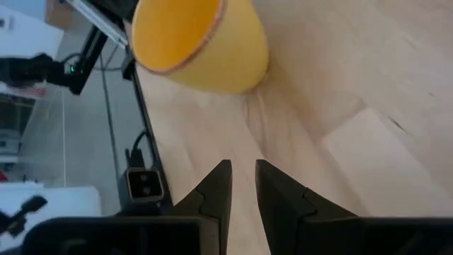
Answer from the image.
Input: So if I just push forward from here, do I pass within 30 mm of the yellow-green mug?
A: No
B: Yes
Output: A: No
